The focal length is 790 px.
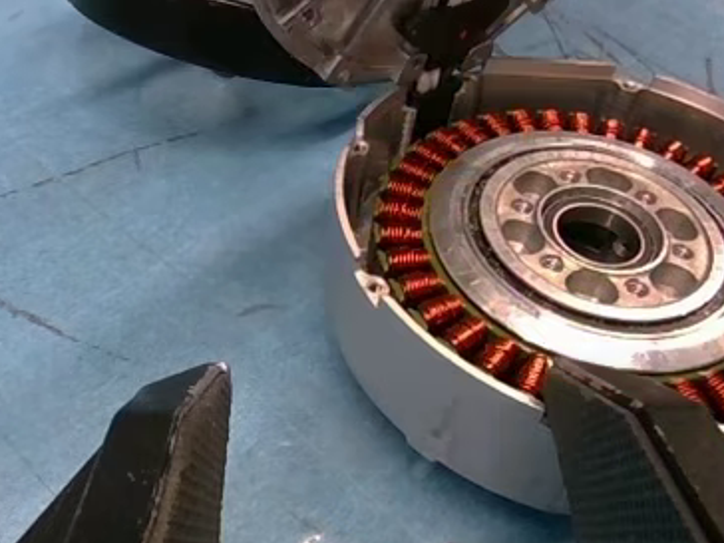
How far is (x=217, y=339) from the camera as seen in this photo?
148 millimetres

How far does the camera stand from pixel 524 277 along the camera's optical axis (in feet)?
0.43

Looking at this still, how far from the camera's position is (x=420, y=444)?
0.12m

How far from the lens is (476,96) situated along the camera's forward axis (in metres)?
0.17

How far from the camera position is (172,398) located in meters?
0.09

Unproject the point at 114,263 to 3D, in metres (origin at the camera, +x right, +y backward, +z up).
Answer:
(-0.051, -0.159, 0.002)

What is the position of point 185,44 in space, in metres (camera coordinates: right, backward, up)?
(-0.038, -0.171, 0.049)

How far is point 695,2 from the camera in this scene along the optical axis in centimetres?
27.3

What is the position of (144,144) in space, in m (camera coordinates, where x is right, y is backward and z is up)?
(-0.052, -0.187, 0.030)

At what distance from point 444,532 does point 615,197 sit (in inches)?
2.75

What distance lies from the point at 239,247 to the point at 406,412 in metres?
0.06

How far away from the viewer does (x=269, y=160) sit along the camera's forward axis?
18.8cm

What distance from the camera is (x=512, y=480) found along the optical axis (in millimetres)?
119

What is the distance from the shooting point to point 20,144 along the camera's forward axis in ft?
0.59

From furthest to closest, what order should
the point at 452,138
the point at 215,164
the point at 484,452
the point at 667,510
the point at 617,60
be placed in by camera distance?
the point at 617,60
the point at 215,164
the point at 452,138
the point at 484,452
the point at 667,510

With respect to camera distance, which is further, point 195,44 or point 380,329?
point 195,44

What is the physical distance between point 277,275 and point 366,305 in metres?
0.04

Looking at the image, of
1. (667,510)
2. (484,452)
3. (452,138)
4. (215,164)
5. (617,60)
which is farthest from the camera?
(617,60)

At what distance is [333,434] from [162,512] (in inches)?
2.70

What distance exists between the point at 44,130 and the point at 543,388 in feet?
0.44

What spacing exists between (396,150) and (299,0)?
4.3 cm

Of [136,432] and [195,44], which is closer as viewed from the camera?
[136,432]

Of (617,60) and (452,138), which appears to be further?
(617,60)
